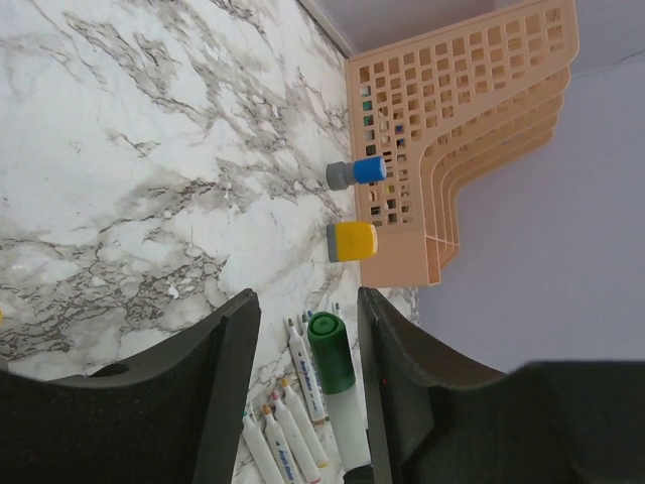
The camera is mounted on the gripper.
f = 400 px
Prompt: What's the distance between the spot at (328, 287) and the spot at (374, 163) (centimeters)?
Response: Approximately 14.5 cm.

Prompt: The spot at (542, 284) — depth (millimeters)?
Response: The camera is 734 mm from the spot at (542, 284).

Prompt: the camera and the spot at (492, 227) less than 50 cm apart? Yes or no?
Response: No

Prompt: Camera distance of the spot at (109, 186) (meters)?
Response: Its depth is about 0.206 m.

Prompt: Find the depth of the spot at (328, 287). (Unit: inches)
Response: About 17.0 in.

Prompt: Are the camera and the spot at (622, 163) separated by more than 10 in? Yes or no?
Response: Yes

